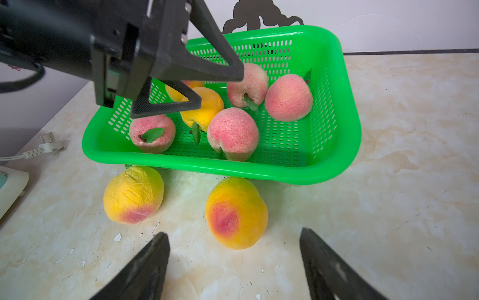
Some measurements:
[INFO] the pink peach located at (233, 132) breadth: 3 inches
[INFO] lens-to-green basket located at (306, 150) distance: 11 inches
